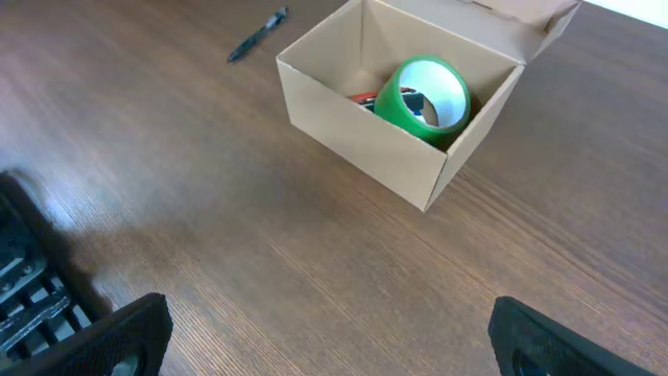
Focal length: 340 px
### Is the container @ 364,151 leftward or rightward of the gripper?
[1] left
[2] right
2

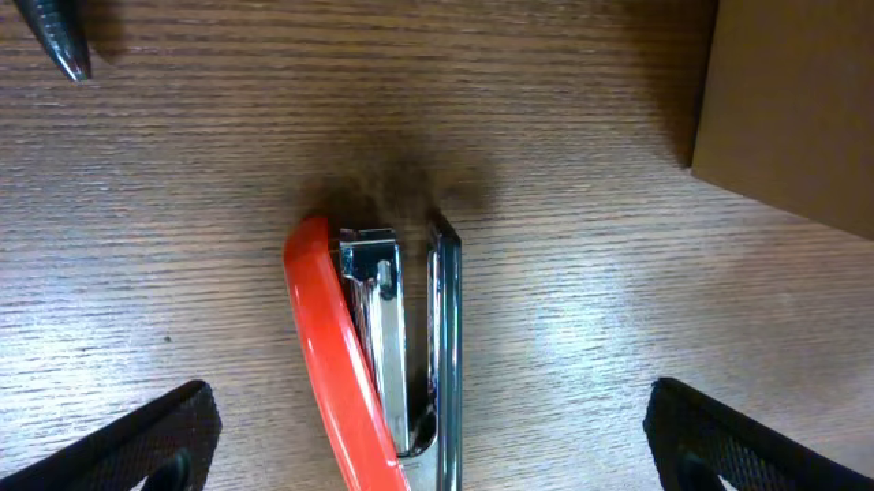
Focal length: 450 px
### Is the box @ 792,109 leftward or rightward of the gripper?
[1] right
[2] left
1

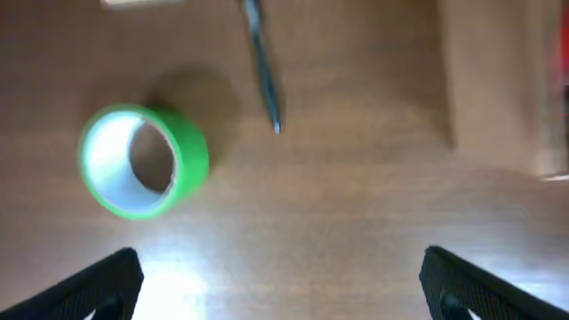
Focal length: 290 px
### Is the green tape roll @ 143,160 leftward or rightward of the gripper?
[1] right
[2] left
2

